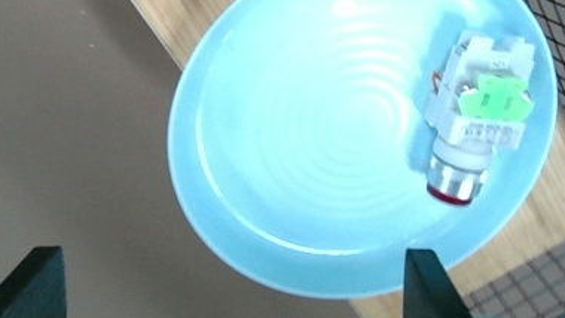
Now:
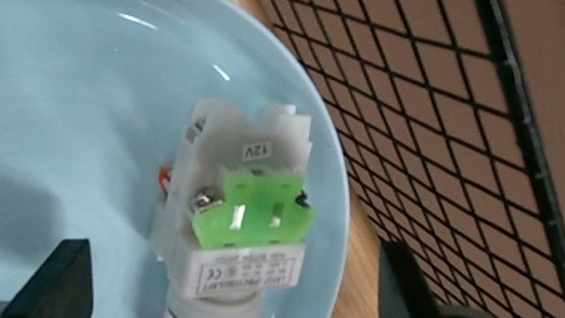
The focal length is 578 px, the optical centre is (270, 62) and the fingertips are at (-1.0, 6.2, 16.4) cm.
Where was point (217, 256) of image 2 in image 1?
[471, 122]
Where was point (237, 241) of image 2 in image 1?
[483, 115]
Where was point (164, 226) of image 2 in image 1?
[435, 105]
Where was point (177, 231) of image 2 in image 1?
[447, 106]
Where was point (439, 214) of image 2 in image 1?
out of view
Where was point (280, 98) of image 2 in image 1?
[515, 33]
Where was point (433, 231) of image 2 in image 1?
out of view
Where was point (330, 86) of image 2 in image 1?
[549, 26]
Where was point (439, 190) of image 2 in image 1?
out of view
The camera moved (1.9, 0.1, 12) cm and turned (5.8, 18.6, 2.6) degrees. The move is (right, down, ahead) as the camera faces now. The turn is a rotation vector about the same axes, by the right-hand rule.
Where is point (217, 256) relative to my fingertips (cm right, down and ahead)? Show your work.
Same point in image 1: (471, 122)
Lens distortion: small
With the camera's turn undone = (471, 122) rotated by (-5.8, -18.6, -2.6) degrees = (281, 173)
Parallax in y = 173 - 256 = -83 px
Pixels from centre = 173 - 62 = 111 px
Depth = (focal length * move down - pixels from centre * move ahead) / parallax = (578 * 0.1 - 111 * 12) / (-83) = (57.8 - 1332) / (-83) = -1274.2 / (-83) = 15.4 cm
Right of the camera = (x - centre x) * depth / focal length = (217 - 270) * 15.4 / 578 = -1.4 cm
Down from the camera = (y - centre y) * depth / focal length = (256 - 62) * 15.4 / 578 = 5.2 cm
Offset = (right, down, depth) - fingertips = (-1.4, 5.2, 15.4) - (-1.0, 6.2, 16.4) = (-0.4, -1.0, -1.0) cm
If I closed now, would that point be between the fingertips? maybe
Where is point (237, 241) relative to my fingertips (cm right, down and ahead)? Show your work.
Same point in image 1: (483, 115)
Lens distortion: small
With the camera's turn undone = (483, 115) rotated by (-5.8, -18.6, -2.6) degrees = (291, 165)
Parallax in y = 165 - 241 = -76 px
Pixels from centre = 165 - 62 = 103 px
Depth = (focal length * move down - pixels from centre * move ahead) / parallax = (578 * 0.1 - 103 * 12) / (-76) = (57.8 - 1236) / (-76) = -1178.2 / (-76) = 15.5 cm
Right of the camera = (x - centre x) * depth / focal length = (237 - 270) * 15.5 / 578 = -0.9 cm
Down from the camera = (y - centre y) * depth / focal length = (241 - 62) * 15.5 / 578 = 4.8 cm
Offset = (right, down, depth) - fingertips = (-0.9, 4.8, 15.5) - (-1.0, 6.2, 16.4) = (0.1, -1.4, -0.9) cm
If I closed now, would that point be between the fingertips? maybe
